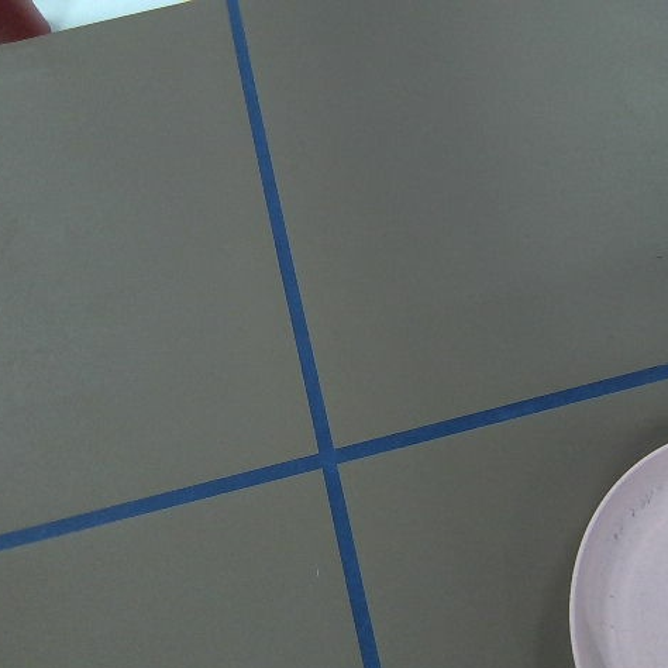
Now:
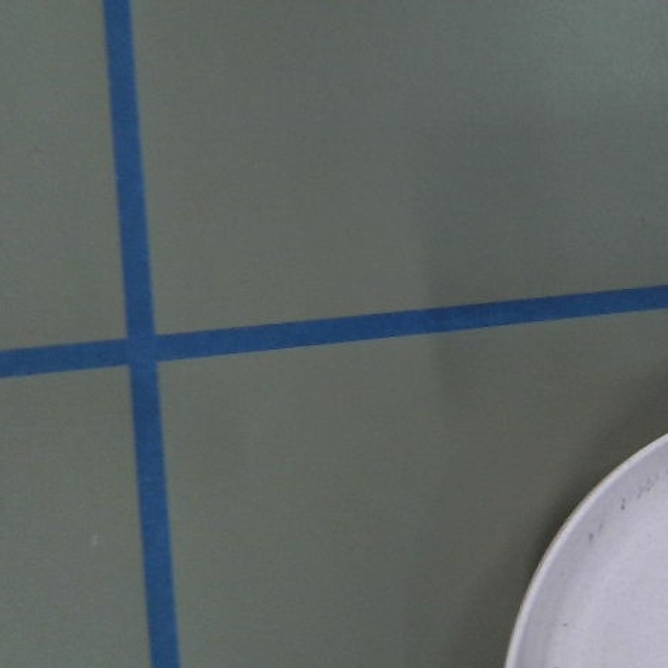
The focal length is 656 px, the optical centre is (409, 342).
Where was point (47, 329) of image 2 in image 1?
[274, 454]
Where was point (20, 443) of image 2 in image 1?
[267, 522]
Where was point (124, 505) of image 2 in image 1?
[328, 551]
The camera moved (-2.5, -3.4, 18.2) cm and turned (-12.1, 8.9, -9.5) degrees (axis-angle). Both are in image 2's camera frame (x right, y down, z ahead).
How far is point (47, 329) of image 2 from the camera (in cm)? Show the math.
Match in image 1: (274, 454)
Lens distortion: small
Corrected for the turn = (274, 454) rotated by (12.1, -8.9, 9.5) degrees = (160, 283)
Shift in x = 160 - 47 = 113 px
Pixels from centre = 160 - 409 = -249 px
Depth = (focal length * move right - pixels from centre * move ahead) / shift = (656 * (-2.5) - (-249) * 18.2) / 113 = (-1640 - (-4531.8)) / 113 = 2891.8 / 113 = 25.6 cm
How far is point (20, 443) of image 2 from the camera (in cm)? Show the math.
Match in image 1: (267, 522)
Lens distortion: small
Corrected for the turn = (267, 522) rotated by (12.1, -8.9, 9.5) degrees = (145, 350)
Shift in x = 145 - 20 = 125 px
Pixels from centre = 145 - 409 = -264 px
Depth = (focal length * move right - pixels from centre * move ahead) / shift = (656 * (-2.5) - (-264) * 18.2) / 125 = (-1640 - (-4804.8)) / 125 = 3164.8 / 125 = 25.3 cm
